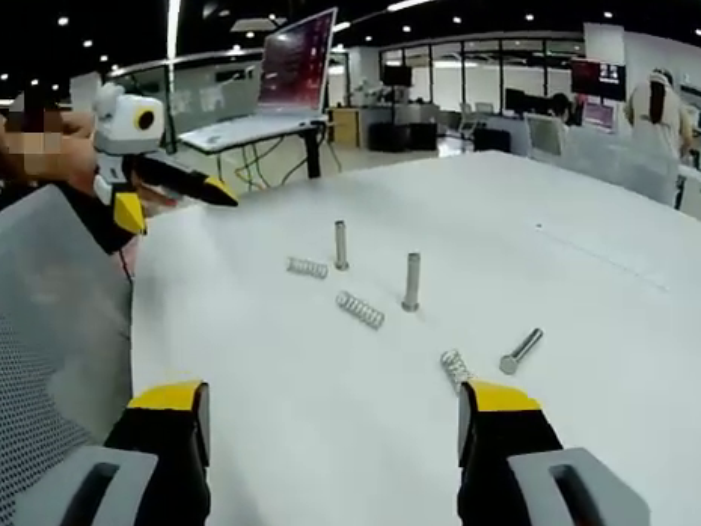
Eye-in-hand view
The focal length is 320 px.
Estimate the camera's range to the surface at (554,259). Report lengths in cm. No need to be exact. Looks like 37 cm.
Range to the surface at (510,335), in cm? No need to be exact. Estimated at 26 cm.
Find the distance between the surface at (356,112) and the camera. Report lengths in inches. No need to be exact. About 199 in from the camera.
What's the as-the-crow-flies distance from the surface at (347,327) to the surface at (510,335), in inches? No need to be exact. 6 in
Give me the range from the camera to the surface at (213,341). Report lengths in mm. Maybe 270 mm.
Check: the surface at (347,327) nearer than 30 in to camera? Yep
